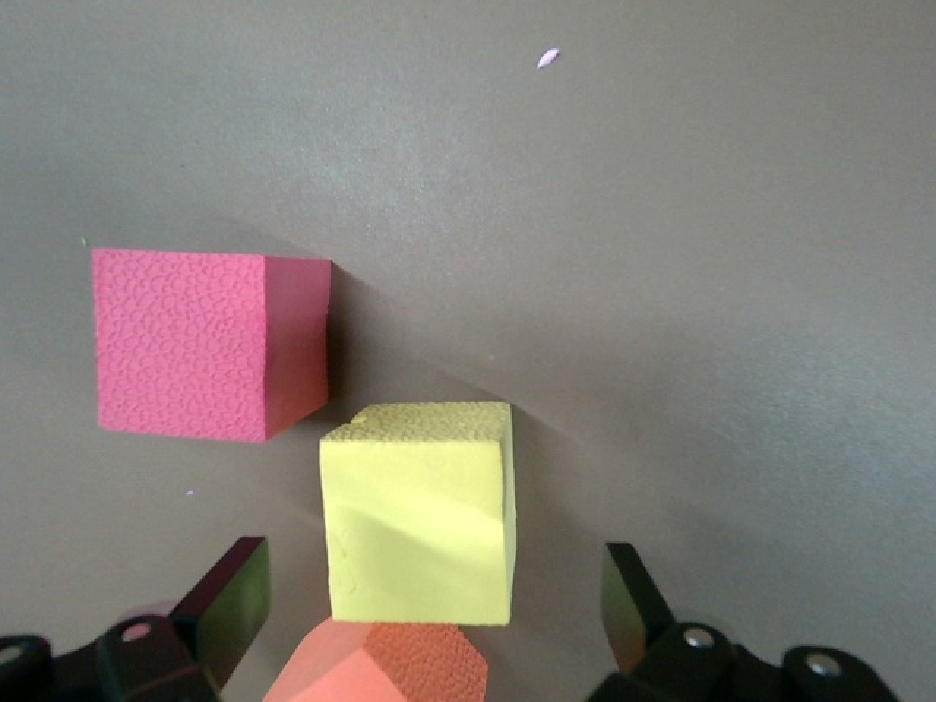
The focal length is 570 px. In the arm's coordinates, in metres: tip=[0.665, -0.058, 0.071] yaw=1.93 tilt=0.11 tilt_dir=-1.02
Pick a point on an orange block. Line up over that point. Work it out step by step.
Orange block: pixel (348, 661)
Where the gripper would land: (446, 545)
Gap right in the image ≈ -0.035 m
Gap up in the image ≈ -0.044 m
Image right, in the arm's axes = (cos(yaw), sin(yaw)) = (cos(1.93), sin(1.93)) = (-0.352, 0.936)
Image up, in the arm's axes = (-sin(yaw), cos(yaw)) = (-0.936, -0.352)
Move = gap right · image right + gap up · image up = -0.035 · (-0.352, 0.936) + (-0.044) · (-0.936, -0.352) = (0.054, -0.017) m
Goal = tip + move = (0.665, -0.058) + (0.054, -0.017) = (0.719, -0.075) m
Length of the move = √(0.054² + (-0.017)²) = 0.057 m
Lined up before the move (within 0.02 m)? 0.057 ≥ 0.02, so no
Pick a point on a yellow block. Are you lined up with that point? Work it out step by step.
Yellow block: pixel (417, 476)
Where the gripper would land: (446, 545)
Gap right in the image ≈ -0.008 m
Gap up in the image ≈ 0.023 m
Image right, in the arm's axes = (cos(yaw), sin(yaw)) = (cos(1.93), sin(1.93)) = (-0.352, 0.936)
Image up, in the arm's axes = (-sin(yaw), cos(yaw)) = (-0.936, -0.352)
Move = gap right · image right + gap up · image up = -0.008 · (-0.352, 0.936) + 0.023 · (-0.936, -0.352) = (-0.019, -0.016) m
Goal = tip + move = (0.665, -0.058) + (-0.019, -0.016) = (0.646, -0.074) m
Length of the move = √((-0.019)² + (-0.016)²) = 0.025 m
Lined up (within 0.02 m)? 0.025 ≥ 0.02, so no
